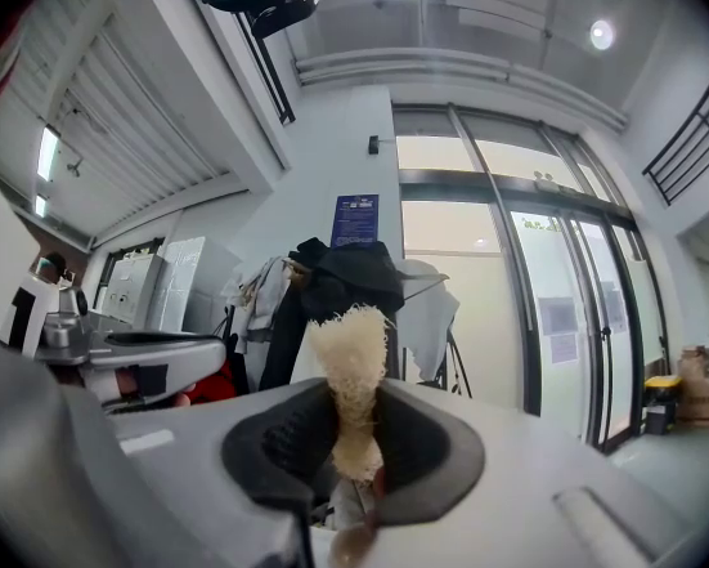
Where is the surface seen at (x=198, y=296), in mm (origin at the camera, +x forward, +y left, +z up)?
(933, 888, -74)

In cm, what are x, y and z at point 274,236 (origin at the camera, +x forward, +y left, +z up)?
(132.7, 58.0, 34.5)

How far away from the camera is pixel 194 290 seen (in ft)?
2.982

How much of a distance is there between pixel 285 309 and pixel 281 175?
4.825ft

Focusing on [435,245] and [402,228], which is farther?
[435,245]

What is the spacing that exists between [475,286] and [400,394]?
155.3cm

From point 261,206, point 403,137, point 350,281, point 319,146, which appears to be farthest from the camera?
point 403,137

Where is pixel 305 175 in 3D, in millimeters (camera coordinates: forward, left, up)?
(1510, 424, 930)

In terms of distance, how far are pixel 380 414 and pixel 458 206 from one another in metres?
1.995

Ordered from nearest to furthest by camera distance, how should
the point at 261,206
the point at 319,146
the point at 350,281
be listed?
the point at 350,281, the point at 261,206, the point at 319,146

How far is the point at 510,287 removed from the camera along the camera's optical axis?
1282 millimetres

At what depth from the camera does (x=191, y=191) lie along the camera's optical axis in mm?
1689

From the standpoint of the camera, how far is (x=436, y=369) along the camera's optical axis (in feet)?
2.115

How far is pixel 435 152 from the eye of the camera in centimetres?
189.3

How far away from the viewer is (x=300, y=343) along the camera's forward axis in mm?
645

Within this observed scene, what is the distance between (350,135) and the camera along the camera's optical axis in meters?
1.622

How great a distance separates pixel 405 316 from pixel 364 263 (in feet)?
0.867

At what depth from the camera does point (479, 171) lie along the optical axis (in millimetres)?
1594

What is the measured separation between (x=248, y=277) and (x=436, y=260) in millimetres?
1327

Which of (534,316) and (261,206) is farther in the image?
(261,206)

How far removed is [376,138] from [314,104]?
155.1 cm

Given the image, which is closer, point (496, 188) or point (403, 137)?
point (496, 188)

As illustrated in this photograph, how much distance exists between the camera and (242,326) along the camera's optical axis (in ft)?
2.491
